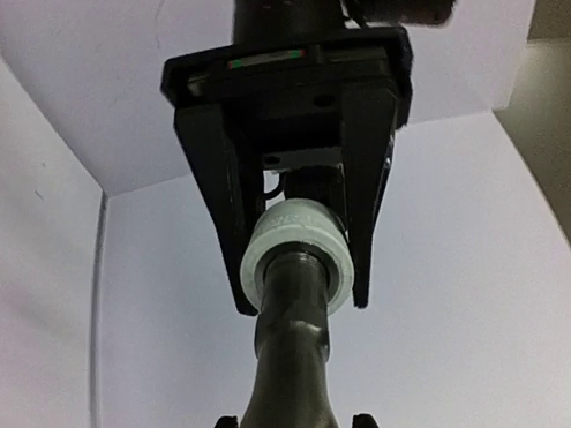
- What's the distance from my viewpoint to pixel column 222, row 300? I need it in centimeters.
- 69 cm.
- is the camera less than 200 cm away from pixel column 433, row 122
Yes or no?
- Yes.
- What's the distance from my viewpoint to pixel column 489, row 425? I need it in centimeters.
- 50 cm.
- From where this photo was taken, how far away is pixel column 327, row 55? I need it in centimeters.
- 14 cm.
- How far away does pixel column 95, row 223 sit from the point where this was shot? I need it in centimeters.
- 77 cm.
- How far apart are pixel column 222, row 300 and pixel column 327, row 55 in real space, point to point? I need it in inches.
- 24 in.
